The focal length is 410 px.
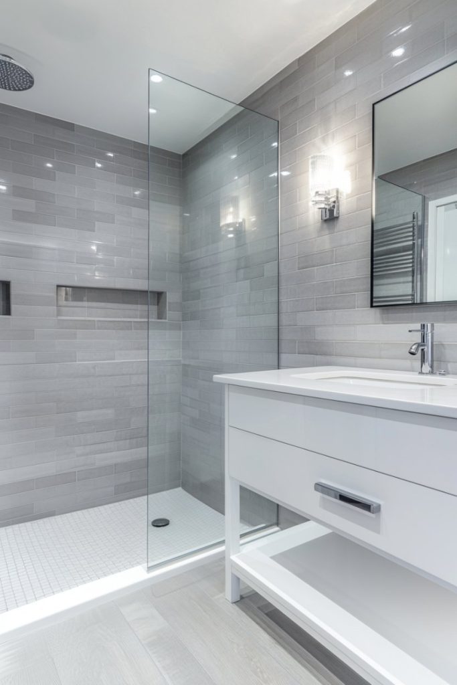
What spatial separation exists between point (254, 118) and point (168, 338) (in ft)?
4.06

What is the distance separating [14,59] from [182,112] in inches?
37.4

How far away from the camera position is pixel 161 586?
69.5 inches

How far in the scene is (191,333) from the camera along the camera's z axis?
6.46 feet

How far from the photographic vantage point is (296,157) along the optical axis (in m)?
2.12

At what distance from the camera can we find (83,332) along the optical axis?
278 cm

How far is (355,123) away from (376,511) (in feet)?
5.18

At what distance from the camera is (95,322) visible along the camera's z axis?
2.83 metres

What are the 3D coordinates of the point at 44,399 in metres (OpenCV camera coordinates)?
(-1.17, 0.36, 2.62)

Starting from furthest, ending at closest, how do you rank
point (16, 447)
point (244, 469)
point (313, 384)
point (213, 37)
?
point (16, 447) → point (213, 37) → point (244, 469) → point (313, 384)

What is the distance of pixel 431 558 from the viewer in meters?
0.95

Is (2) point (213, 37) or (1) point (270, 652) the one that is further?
(2) point (213, 37)

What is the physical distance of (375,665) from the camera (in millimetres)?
1078

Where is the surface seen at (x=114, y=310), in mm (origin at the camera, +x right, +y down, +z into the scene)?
(-806, -228, 2916)

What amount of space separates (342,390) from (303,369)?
0.61 meters

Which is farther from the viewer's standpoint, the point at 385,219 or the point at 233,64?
the point at 233,64

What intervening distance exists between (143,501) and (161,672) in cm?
166

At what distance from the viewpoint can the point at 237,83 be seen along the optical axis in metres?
2.28

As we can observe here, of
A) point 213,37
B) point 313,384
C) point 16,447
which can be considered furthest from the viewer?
point 16,447

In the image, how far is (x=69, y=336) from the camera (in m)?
2.72

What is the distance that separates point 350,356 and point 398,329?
0.25m

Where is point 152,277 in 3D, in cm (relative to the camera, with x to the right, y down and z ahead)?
(-33, -29, 183)

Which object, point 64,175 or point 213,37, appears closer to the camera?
point 213,37
